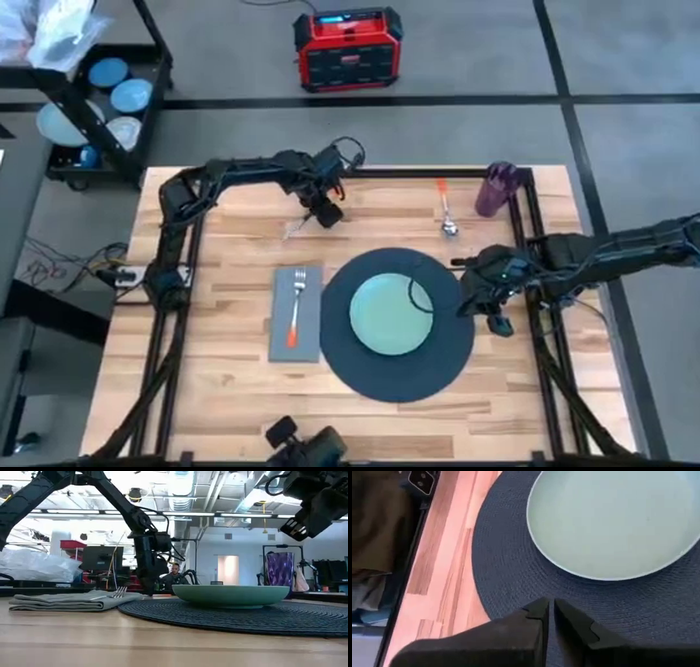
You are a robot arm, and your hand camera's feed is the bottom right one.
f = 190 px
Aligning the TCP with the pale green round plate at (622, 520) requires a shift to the right.
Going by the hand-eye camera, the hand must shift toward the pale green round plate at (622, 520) up.
